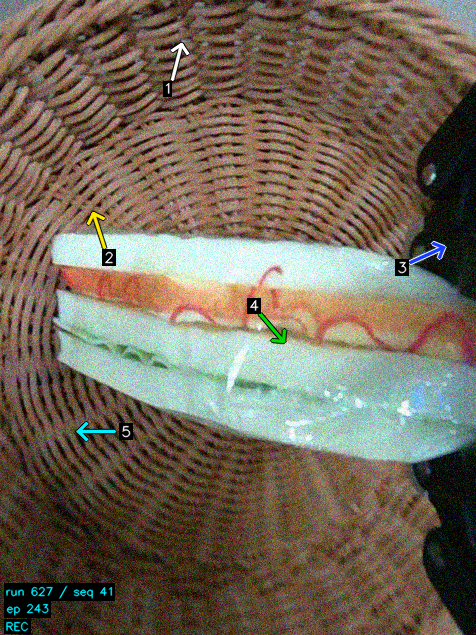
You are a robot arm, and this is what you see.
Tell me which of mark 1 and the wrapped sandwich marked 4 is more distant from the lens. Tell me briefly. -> Of mark 1 and the wrapped sandwich marked 4, the camera is farther from mark 1.
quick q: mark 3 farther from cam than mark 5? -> No.
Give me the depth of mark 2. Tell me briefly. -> The distance between the lens and mark 2 is 0.195 m.
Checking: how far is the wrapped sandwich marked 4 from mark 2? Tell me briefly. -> A string stretched from the wrapped sandwich marked 4 to mark 2 would measure 0.117 m.
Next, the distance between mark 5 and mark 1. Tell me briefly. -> The 3D distance between mark 5 and mark 1 comes to 0.165 m.
